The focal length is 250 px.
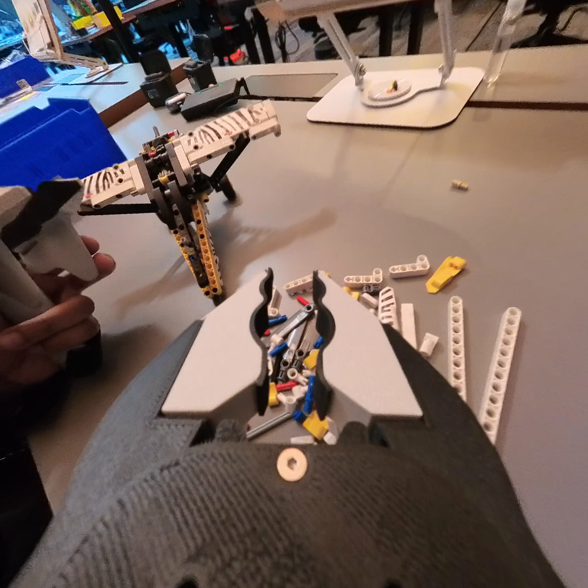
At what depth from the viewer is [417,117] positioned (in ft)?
1.093

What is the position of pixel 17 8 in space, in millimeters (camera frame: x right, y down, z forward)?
(-993, -1028, 887)

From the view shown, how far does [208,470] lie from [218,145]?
0.879ft

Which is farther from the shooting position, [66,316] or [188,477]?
[66,316]

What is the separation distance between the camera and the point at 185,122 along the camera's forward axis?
0.539 metres

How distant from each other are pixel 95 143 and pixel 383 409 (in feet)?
1.995

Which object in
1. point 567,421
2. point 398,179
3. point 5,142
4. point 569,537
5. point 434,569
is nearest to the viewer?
point 434,569

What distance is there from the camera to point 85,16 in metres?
2.942

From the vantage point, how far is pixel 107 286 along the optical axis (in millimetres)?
301

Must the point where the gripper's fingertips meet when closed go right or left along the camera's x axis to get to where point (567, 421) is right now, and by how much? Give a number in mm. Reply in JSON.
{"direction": "right", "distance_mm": 154}

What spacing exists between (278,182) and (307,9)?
0.191 m

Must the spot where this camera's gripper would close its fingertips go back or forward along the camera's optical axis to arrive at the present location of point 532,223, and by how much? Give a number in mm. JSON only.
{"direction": "forward", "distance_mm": 58}

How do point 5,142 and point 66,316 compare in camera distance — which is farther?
point 5,142

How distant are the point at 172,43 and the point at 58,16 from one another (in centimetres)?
144.8

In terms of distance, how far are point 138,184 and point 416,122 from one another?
0.347m

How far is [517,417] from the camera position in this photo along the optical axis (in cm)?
14.5

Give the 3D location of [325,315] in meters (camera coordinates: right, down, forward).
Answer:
(0.013, 0.009, 0.102)

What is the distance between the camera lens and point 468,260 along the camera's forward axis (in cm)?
20.6

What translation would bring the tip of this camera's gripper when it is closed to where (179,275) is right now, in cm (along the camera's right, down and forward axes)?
(-13.1, -0.7, 12.8)

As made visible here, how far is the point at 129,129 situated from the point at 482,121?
731 mm

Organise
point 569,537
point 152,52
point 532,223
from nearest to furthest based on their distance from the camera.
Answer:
1. point 569,537
2. point 532,223
3. point 152,52

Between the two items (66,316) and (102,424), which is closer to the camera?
(102,424)

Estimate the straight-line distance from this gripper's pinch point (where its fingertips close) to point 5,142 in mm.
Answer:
712

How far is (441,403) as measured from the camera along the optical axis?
0.066 metres

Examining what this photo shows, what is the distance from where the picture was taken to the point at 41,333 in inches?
7.01

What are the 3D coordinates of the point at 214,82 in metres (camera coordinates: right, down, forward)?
(-0.198, -0.525, 0.611)

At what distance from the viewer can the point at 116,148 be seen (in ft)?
1.529
